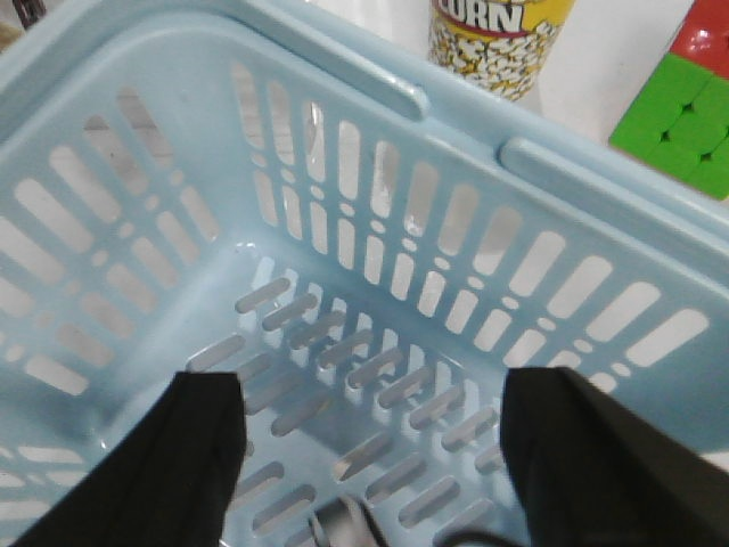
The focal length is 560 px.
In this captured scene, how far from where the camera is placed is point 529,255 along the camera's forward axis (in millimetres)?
240

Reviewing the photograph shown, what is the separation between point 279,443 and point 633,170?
0.773 feet

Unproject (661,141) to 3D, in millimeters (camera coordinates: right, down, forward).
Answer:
(203, -80, 383)

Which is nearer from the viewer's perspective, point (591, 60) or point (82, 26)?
point (82, 26)

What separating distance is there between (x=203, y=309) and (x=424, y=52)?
26.8 cm

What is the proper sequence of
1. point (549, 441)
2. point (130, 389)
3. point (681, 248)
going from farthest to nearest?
point (130, 389)
point (681, 248)
point (549, 441)

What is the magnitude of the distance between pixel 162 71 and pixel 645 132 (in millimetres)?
312

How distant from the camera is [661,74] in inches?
13.54

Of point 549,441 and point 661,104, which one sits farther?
point 661,104

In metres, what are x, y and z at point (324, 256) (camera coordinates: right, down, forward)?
(-0.023, -0.002, 0.352)

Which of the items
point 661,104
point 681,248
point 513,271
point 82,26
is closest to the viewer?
point 681,248

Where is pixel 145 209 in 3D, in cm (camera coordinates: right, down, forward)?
(-11.0, -2.6, 28.9)

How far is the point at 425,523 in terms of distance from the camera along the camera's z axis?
308 millimetres

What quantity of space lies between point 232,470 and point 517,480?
0.05 metres

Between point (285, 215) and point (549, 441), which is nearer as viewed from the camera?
point (549, 441)

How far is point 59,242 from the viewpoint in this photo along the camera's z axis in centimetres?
25.2

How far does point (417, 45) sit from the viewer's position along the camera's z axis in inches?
18.02

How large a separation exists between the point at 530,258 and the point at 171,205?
0.616 feet

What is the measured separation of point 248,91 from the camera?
0.860ft

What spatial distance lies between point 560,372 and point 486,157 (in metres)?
0.12

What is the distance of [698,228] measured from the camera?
0.18 metres

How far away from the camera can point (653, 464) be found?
76 millimetres

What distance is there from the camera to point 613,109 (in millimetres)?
432
